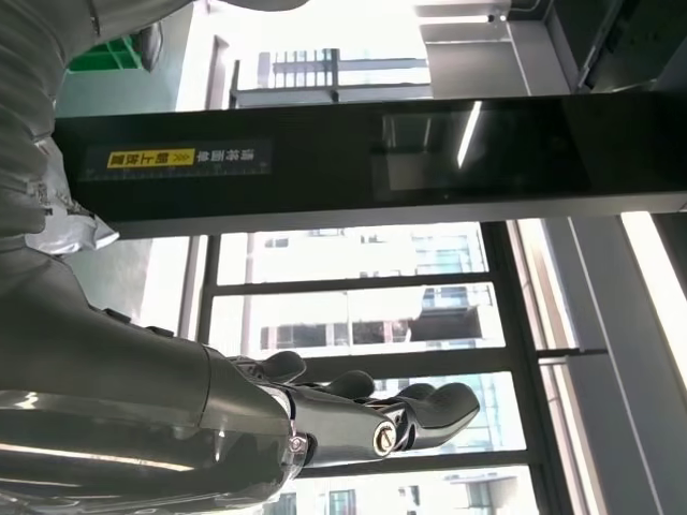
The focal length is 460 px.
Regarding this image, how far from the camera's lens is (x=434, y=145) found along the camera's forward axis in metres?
0.484

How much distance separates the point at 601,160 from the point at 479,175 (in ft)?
0.438

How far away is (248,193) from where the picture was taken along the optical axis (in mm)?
461

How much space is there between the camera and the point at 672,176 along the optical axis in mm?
464

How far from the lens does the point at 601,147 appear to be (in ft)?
1.585

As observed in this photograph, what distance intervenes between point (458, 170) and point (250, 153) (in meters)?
0.214

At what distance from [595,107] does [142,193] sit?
494 millimetres

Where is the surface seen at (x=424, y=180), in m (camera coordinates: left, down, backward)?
(-0.082, -0.077, -0.465)

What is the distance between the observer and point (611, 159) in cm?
47.5

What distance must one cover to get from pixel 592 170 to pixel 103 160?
50.6 centimetres

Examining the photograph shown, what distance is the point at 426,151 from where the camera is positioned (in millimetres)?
480

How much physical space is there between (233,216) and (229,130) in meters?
0.104

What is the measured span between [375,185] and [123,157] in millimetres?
262

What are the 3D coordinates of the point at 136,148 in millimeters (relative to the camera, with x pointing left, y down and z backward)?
(216, -114, -488)

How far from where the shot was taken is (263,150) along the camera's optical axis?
1.580 ft

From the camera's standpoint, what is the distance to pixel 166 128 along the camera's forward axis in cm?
49.7

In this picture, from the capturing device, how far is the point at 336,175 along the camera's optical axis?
468 mm

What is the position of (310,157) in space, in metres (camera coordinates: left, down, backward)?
(0.033, -0.103, -0.477)
